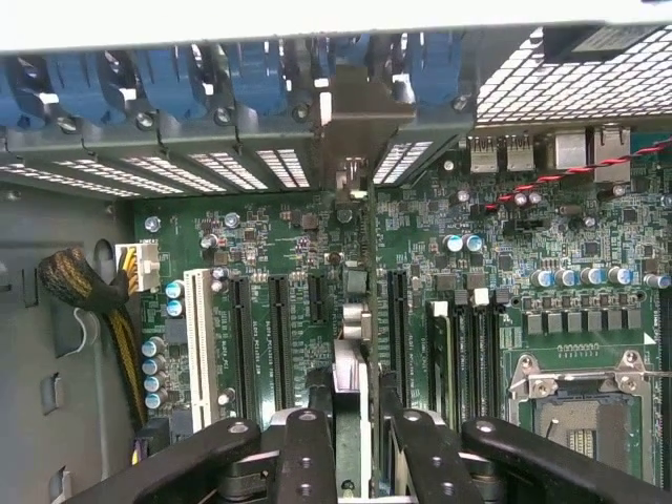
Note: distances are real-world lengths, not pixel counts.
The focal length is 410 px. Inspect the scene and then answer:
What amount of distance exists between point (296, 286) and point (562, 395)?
0.15 m

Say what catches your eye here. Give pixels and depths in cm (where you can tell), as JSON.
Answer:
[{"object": "gpu", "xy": [356, 348]}, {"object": "blue slot clips", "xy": [253, 79], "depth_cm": 9.4}]

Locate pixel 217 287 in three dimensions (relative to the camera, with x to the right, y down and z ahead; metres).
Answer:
(-0.059, 0.015, 0.210)

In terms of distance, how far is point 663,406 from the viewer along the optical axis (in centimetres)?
22.0

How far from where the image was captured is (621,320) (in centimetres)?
21.4

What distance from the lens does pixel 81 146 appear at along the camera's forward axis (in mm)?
108

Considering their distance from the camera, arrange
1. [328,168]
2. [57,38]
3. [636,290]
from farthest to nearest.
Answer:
1. [636,290]
2. [328,168]
3. [57,38]

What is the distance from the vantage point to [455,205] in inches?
8.55

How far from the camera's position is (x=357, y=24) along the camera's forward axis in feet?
0.22

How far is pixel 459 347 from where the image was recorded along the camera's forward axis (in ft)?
0.71

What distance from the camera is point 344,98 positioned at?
0.10m

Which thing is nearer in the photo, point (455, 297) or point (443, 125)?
point (443, 125)

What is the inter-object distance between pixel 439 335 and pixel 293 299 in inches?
3.01

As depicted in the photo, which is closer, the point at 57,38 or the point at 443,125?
the point at 57,38

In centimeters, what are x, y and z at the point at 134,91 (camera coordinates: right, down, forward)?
(-5.1, -4.2, 10.5)

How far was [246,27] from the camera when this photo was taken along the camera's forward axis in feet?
0.21

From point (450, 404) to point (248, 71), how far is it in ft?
0.61

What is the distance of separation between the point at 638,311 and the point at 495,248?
8.2 cm
